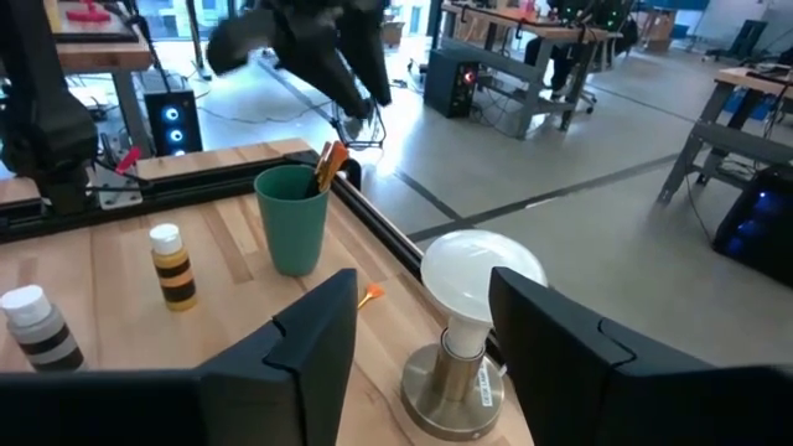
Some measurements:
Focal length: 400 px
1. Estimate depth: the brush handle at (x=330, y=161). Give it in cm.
That's 46.3 centimeters.
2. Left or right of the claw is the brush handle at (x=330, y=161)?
My answer: left.
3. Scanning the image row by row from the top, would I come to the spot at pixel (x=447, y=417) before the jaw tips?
No.
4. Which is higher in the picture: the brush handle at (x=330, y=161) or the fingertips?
In the picture, the brush handle at (x=330, y=161) appears higher than the fingertips.
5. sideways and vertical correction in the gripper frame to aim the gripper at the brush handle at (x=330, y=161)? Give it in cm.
You'd move 8.4 centimeters left and 4.4 centimeters down.
